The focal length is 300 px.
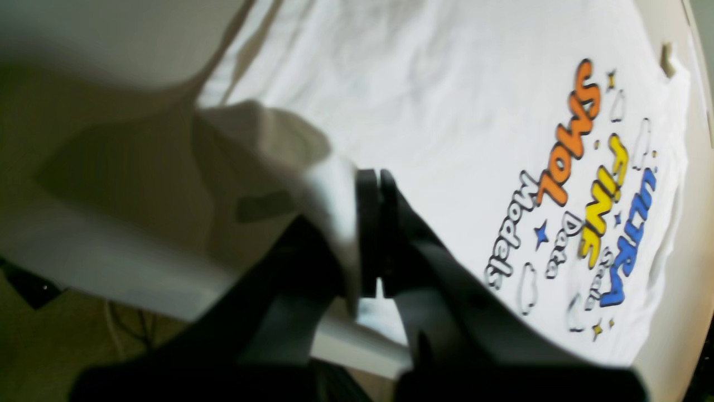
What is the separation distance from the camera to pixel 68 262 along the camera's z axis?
118 mm

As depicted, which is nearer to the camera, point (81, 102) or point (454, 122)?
point (81, 102)

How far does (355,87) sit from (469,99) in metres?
0.104

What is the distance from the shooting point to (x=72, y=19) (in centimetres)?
11.6

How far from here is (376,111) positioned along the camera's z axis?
7.60 inches

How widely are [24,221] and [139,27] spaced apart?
88mm

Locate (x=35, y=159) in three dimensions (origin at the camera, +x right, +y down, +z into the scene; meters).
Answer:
(-0.122, -0.017, 0.111)

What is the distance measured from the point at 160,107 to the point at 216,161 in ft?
0.103

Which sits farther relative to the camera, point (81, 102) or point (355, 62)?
point (355, 62)

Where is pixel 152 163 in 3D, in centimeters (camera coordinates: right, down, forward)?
(-9.1, -1.7, 13.1)

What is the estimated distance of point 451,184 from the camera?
0.233 m

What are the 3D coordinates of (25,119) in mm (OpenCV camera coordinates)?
(-124, -31, 109)

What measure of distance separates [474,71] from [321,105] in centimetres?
13.6

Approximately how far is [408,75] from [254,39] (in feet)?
0.324

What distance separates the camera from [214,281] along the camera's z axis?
0.145 metres

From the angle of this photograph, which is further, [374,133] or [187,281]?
[374,133]

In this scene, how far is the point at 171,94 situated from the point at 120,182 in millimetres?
43

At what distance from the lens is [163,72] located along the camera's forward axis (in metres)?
0.131

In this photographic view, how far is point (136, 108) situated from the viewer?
0.127 m

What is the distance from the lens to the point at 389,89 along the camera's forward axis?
19.5 cm

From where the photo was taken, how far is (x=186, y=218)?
0.139 metres
